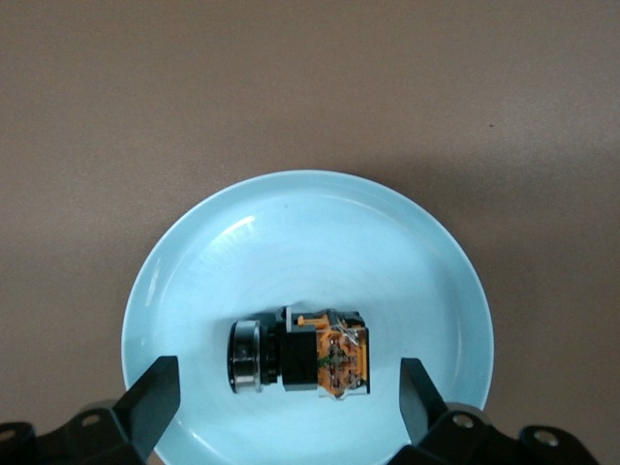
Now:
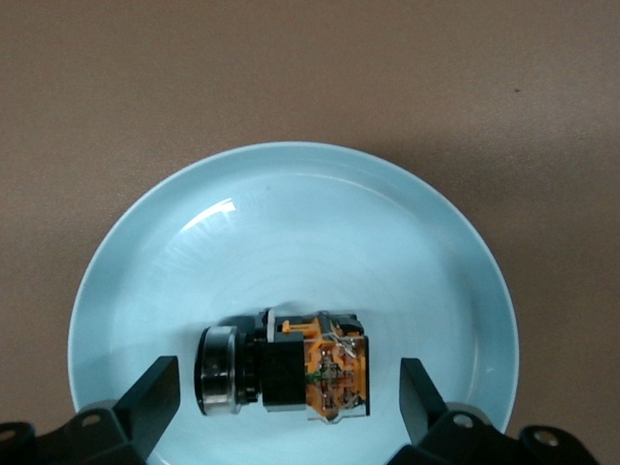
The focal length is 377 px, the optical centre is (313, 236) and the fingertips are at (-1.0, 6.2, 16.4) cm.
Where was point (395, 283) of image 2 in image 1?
[391, 285]
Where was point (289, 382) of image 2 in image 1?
[304, 365]
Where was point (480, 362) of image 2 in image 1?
[462, 354]
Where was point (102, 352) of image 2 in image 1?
[147, 343]
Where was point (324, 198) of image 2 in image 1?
[331, 214]
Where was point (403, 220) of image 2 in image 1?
[398, 233]
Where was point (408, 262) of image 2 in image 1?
[402, 268]
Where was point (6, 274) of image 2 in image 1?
[67, 277]
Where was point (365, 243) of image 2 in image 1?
[366, 252]
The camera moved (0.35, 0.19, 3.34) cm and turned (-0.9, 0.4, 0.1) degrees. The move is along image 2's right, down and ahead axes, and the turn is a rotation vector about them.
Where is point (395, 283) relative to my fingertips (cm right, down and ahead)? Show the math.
Match in image 1: (391, 285)
Lens distortion: small
Without the rotation = (391, 285) rotated by (0.9, -0.4, -0.1) degrees = (388, 279)
Disparity in x = 388 - 395 = -7 px, too small to triangulate
Estimated depth ≈ 16.4 cm
Right of the camera = (x - centre x) * depth / focal length = (395 - 313) * 16.4 / 377 = 3.6 cm
Down from the camera = (y - centre y) * depth / focal length = (283 - 236) * 16.4 / 377 = 2.0 cm
Offset = (right, down, depth) - fingertips = (3.6, 2.0, 16.4) - (-1.0, 6.2, 16.4) = (4.6, -4.2, 0.0) cm
Between the fingers? no
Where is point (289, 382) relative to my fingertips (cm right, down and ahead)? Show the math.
Match in image 1: (304, 365)
Lens distortion: small
Without the rotation = (304, 365) rotated by (0.9, -0.4, -0.1) degrees = (302, 358)
Disparity in y = 358 - 382 = -24 px
Pixels from centre = 358 - 236 = 122 px
Depth = (focal length * move down - pixels from centre * move ahead) / disparity = (377 * 0.19 - 122 * 3.34) / (-24) = (71.63 - 407.48) / (-24) = -335.85 / (-24) = 14.0 cm
Right of the camera = (x - centre x) * depth / focal length = (289 - 313) * 14.0 / 377 = -0.9 cm
Down from the camera = (y - centre y) * depth / focal length = (382 - 236) * 14.0 / 377 = 5.4 cm
Offset = (right, down, depth) - fingertips = (-0.9, 5.4, 14.0) - (-1.0, 6.2, 16.4) = (0.1, -0.8, -2.4) cm
Between the fingers? yes
